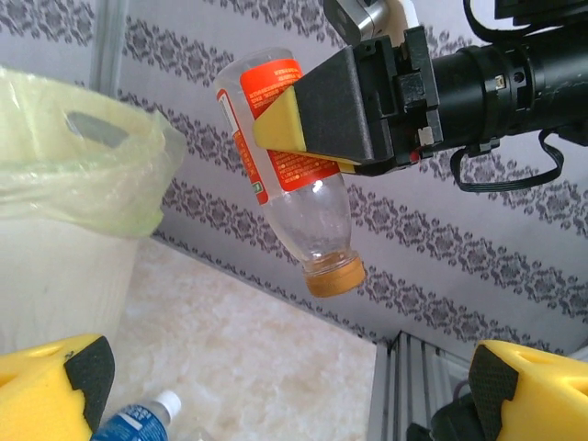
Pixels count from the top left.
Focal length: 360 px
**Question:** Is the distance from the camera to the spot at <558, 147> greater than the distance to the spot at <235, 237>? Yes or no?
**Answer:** no

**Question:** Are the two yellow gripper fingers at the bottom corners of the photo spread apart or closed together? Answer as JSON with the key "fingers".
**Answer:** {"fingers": "spread apart"}

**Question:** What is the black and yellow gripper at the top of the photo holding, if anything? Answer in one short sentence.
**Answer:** It is holding a clear plastic bottle with an orange-red label.

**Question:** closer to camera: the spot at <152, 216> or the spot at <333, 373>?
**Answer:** the spot at <152, 216>

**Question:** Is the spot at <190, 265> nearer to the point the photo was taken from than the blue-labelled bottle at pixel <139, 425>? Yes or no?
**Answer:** no

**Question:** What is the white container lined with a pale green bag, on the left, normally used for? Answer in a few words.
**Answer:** Holding rubbish

